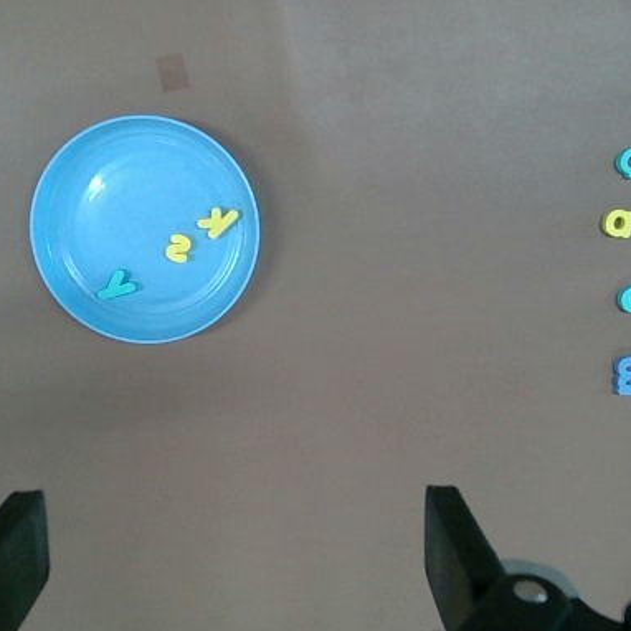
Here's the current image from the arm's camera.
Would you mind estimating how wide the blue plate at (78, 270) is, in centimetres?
19.8 cm

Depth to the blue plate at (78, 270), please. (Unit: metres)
0.573 m

